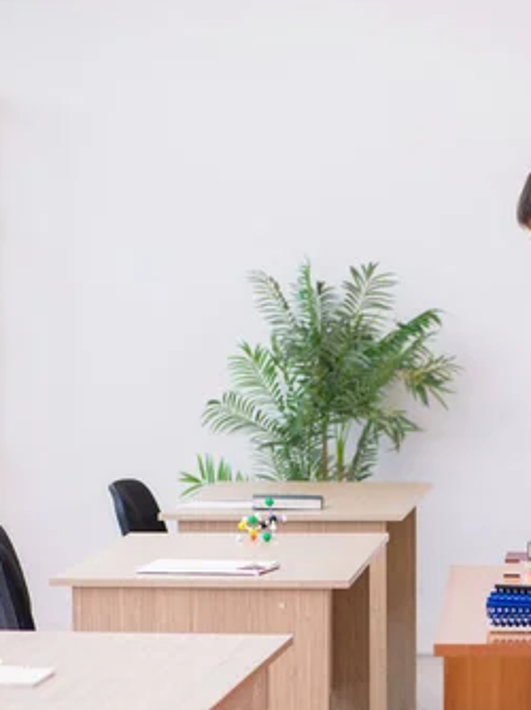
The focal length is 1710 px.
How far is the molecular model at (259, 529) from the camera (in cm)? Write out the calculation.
Edges: (237, 525), (279, 525)
Real size ≈ 12.0 cm
Size in pixels = 279 − 237 = 42 px
Distance = focal length × real size / size in pixels = 1710 × 12.0 / 42 = 488.6 cm
